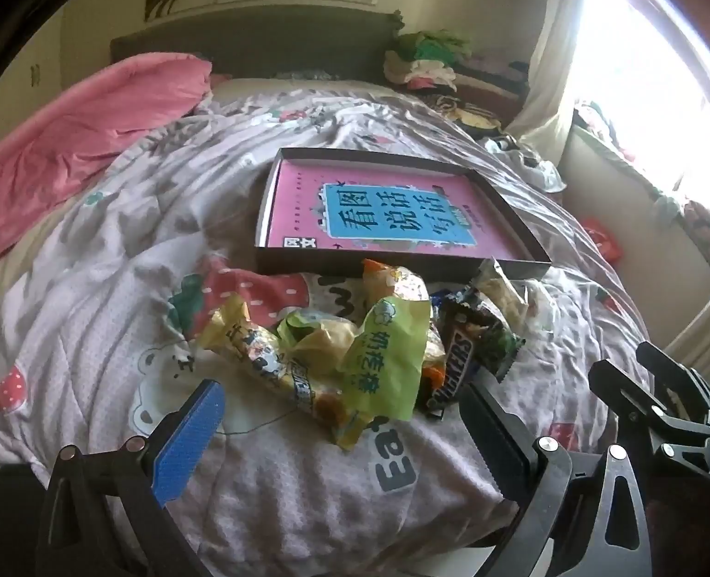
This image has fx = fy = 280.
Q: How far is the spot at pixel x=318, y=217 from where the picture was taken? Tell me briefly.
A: It's about 31.6 cm away.
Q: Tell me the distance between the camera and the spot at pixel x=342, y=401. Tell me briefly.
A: 15.7 cm from the camera.
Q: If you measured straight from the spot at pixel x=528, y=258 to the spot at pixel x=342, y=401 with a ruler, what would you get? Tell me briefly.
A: roughly 27.6 cm
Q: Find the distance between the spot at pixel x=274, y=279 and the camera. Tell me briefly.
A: Somewhere near 23.2 cm.
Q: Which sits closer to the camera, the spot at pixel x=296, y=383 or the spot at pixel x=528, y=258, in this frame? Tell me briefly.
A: The spot at pixel x=296, y=383 is nearer.
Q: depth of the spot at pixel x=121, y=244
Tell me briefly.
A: Estimated at 24.6 cm.
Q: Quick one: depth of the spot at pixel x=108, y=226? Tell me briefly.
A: Depth: 24.8 cm.
